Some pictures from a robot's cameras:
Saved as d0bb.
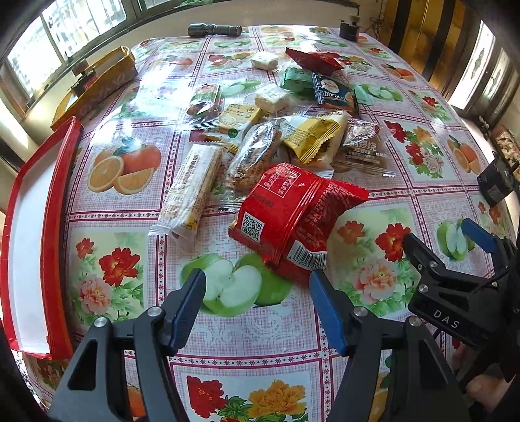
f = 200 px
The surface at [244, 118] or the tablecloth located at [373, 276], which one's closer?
The tablecloth located at [373, 276]
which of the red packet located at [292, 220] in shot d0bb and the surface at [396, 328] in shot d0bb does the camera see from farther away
The red packet located at [292, 220] in shot d0bb
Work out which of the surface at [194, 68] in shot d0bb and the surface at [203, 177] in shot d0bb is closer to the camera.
The surface at [203, 177] in shot d0bb
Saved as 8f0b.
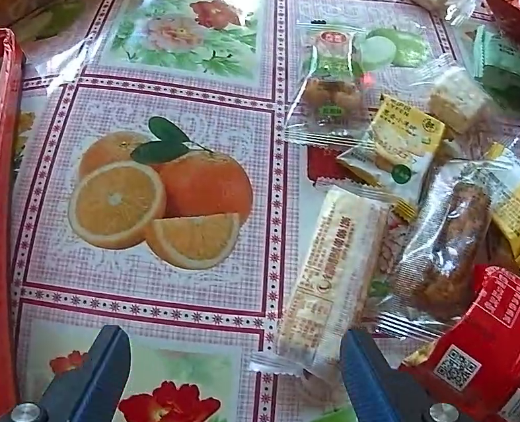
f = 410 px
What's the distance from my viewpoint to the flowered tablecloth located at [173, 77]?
Around 22.3cm
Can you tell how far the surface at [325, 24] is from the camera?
Around 24.9cm
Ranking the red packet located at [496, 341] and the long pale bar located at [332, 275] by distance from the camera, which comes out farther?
The long pale bar
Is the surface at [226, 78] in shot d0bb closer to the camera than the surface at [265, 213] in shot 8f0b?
Nope
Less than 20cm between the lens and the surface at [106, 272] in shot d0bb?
Yep
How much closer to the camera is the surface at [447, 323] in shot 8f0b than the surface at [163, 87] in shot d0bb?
5.1cm
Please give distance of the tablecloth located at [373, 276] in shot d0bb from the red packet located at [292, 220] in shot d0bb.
Around 8.5cm
